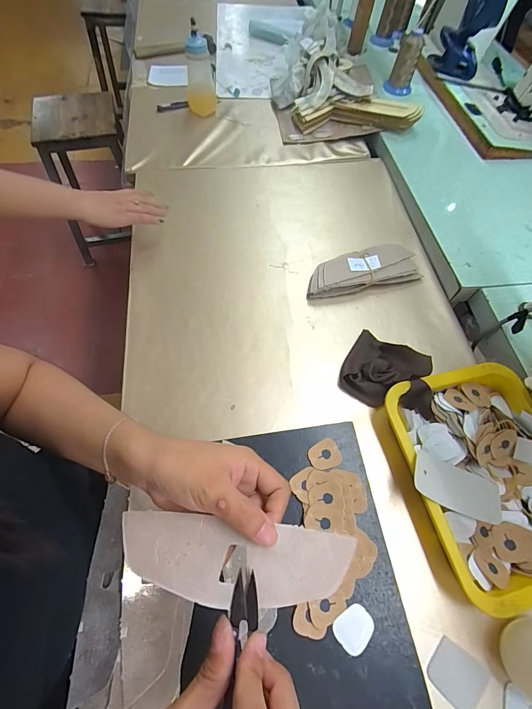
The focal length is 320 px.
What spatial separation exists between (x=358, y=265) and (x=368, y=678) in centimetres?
51.0

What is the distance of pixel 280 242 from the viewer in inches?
23.01

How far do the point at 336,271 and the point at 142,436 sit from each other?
393 millimetres

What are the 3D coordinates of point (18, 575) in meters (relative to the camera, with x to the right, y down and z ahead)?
(-0.149, 0.134, 0.196)

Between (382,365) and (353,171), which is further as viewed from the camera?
(353,171)

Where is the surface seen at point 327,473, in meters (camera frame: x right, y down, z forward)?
(0.073, 0.142, 0.386)

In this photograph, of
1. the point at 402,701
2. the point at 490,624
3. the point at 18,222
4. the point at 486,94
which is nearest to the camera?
the point at 402,701

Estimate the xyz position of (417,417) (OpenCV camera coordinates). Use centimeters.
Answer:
(20.0, 8.2, 42.7)

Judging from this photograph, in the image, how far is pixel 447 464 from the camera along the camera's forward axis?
1.299ft

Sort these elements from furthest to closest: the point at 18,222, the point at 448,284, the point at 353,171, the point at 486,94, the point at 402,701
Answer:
the point at 18,222, the point at 486,94, the point at 353,171, the point at 448,284, the point at 402,701

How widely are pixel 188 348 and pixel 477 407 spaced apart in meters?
0.405

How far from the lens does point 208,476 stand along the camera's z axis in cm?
23.3

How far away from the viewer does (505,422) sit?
406mm

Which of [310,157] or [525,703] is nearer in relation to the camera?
[525,703]

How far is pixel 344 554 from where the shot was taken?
24.0cm

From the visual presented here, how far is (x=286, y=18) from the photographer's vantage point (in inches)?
39.36

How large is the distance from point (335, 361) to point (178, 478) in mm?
316

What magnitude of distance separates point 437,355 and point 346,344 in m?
0.142

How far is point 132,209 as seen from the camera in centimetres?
50.3

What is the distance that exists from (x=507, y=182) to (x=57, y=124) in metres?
1.284

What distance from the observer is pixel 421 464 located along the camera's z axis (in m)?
0.385

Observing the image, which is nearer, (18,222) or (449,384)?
(449,384)

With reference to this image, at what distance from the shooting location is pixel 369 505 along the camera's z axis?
37.9 cm
